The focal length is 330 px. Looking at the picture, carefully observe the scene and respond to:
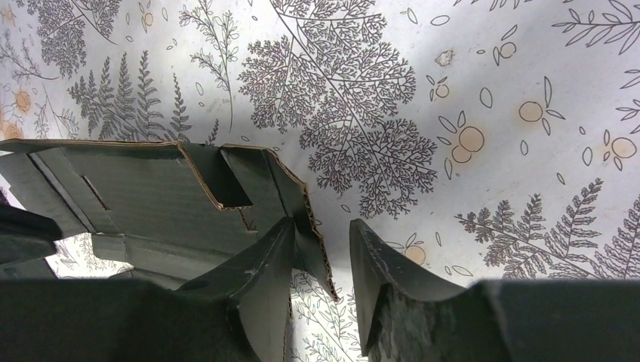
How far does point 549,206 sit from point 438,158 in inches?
1.89

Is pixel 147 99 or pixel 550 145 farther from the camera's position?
pixel 147 99

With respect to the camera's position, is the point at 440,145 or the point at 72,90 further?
the point at 72,90

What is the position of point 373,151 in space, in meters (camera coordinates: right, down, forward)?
(0.025, -0.016, 0.158)

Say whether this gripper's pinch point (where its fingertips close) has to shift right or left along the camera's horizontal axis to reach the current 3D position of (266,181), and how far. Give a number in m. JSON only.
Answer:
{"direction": "left", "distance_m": 0.026}

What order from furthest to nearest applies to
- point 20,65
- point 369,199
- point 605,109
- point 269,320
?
point 20,65, point 369,199, point 605,109, point 269,320

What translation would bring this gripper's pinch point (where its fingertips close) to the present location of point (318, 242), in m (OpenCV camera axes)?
(-0.002, 0.010, 0.008)

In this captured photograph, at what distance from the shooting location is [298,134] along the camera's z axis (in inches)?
6.80

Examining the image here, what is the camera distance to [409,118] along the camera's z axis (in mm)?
149

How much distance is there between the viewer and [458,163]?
0.144 meters

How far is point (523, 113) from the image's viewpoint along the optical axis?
13.1cm

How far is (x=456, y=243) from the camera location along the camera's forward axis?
0.489ft

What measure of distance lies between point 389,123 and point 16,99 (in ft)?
1.041

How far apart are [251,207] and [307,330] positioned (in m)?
0.081

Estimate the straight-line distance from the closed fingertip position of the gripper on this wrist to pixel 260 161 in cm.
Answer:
4.1

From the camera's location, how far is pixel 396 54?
0.147 metres

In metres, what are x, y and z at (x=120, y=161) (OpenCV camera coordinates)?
(-0.114, -0.013, 0.183)

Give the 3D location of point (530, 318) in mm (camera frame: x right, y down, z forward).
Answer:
(20, 13, 31)

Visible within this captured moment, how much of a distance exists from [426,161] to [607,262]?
8.0 centimetres

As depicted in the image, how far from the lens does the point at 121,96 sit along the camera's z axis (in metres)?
0.223

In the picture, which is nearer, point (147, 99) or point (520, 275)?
point (520, 275)

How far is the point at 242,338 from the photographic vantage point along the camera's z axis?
2.12 inches

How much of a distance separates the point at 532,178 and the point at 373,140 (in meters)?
0.069

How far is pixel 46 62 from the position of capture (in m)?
0.250

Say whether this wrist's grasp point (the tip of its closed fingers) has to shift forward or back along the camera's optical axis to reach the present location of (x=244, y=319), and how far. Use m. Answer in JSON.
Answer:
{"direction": "back", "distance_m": 0.099}

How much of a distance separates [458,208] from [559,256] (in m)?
0.043

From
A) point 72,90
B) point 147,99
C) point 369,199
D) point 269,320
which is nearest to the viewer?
point 269,320
